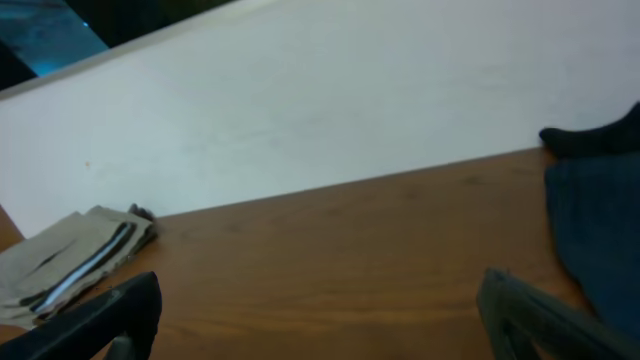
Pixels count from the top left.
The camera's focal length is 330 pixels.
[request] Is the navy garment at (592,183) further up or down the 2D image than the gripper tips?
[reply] up
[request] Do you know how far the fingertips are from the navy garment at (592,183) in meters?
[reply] roughly 0.412 m
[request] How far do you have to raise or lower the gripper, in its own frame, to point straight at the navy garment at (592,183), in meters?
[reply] 0.084 m down
